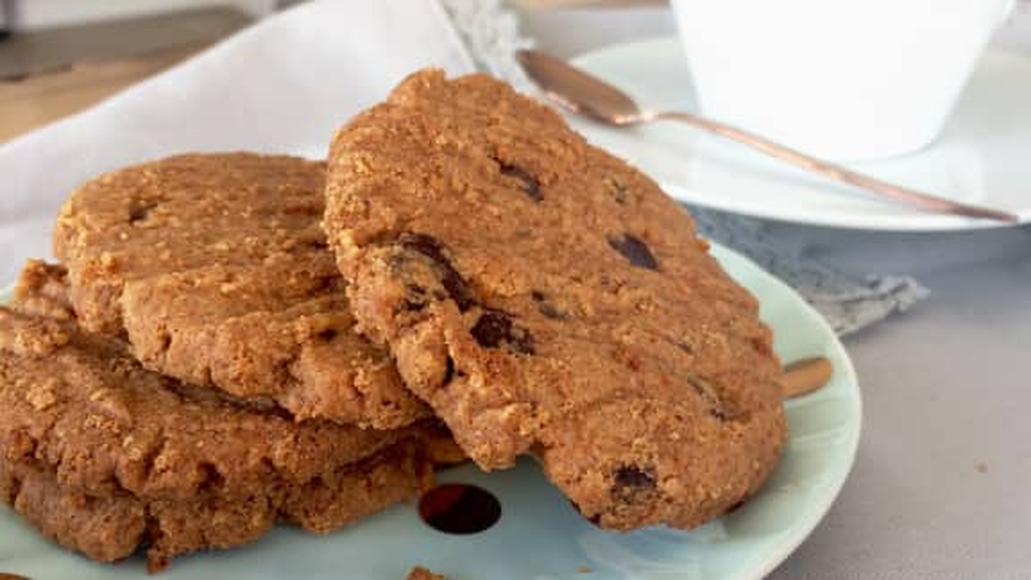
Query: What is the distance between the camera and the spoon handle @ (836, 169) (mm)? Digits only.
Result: 366
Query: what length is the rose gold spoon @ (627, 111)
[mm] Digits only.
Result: 124
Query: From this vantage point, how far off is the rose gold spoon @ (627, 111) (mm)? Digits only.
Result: 402
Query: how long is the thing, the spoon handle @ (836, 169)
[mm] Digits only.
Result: 82
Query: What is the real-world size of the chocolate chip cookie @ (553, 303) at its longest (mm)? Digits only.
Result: 85
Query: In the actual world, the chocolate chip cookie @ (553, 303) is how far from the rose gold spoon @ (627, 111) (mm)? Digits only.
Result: 141
